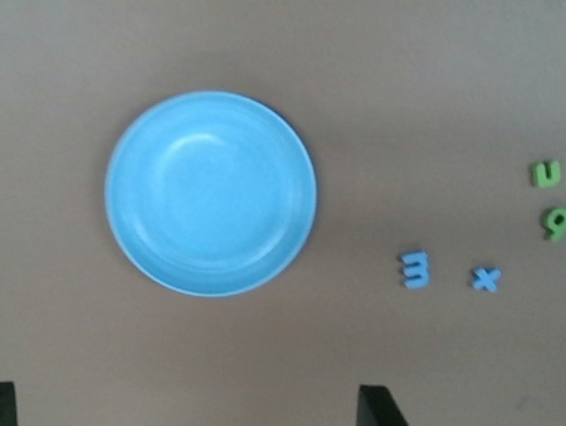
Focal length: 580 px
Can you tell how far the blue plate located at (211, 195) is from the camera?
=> Approximately 56.8 centimetres.
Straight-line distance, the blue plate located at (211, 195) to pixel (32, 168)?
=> Approximately 17.9 centimetres.
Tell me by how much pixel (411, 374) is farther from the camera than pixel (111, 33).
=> Approximately 11.7 centimetres.
